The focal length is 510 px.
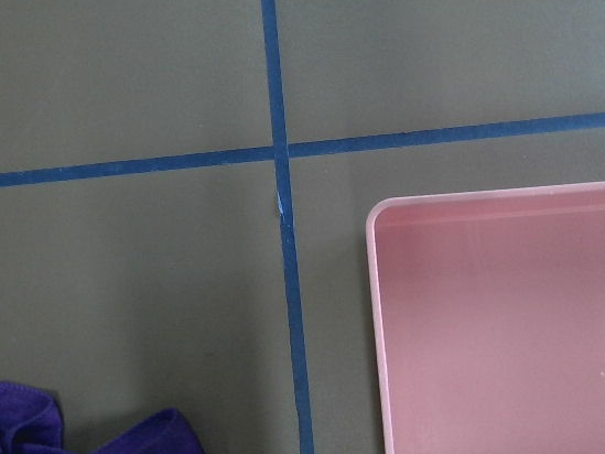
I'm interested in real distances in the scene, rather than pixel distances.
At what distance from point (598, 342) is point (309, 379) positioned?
20.2cm

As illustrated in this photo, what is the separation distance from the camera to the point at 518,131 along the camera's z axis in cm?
36.1

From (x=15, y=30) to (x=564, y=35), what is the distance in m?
0.403

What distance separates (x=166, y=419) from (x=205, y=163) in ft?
0.601

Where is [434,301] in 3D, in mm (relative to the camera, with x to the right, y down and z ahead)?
(92, 52, 357)

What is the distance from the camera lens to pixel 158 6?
0.374 meters

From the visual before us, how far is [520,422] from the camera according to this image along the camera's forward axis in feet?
1.159

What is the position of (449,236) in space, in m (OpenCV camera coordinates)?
(0.102, 0.006, 0.357)

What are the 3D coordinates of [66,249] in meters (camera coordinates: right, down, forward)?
(-0.173, 0.016, 0.373)

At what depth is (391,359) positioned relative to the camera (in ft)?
1.174

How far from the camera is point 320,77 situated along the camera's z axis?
368 mm

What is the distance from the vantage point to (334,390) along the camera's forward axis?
1.187 ft

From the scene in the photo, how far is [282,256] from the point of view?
366 mm

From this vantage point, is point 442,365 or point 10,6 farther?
point 10,6

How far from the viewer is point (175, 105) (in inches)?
14.64

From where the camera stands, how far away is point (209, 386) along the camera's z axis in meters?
0.367

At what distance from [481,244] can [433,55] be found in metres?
0.139

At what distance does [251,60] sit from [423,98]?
0.420ft

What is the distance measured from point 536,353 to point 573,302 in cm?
4.4
